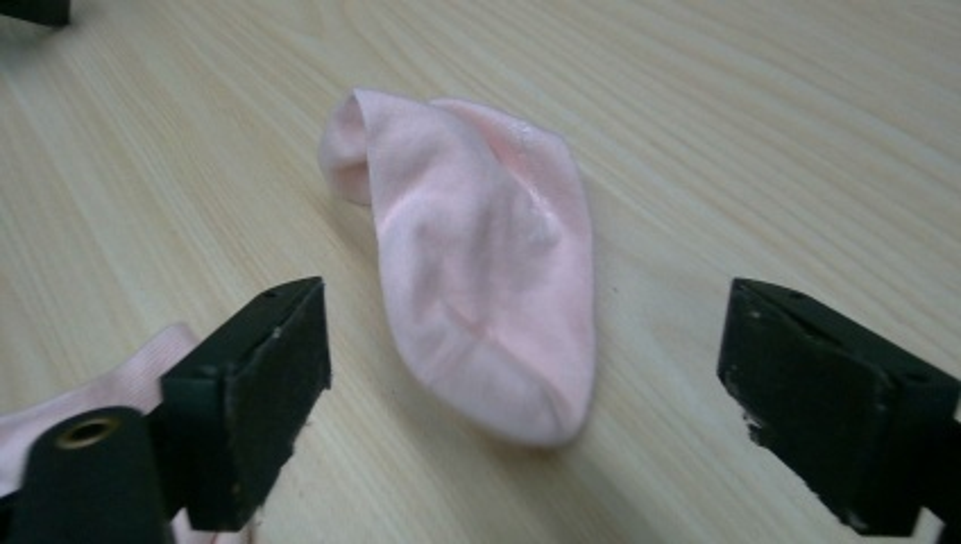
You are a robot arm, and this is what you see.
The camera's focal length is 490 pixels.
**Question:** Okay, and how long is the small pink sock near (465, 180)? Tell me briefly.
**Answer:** I'd say 11.0 centimetres.

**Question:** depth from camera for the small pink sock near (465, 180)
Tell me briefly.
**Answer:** Around 14.9 centimetres.

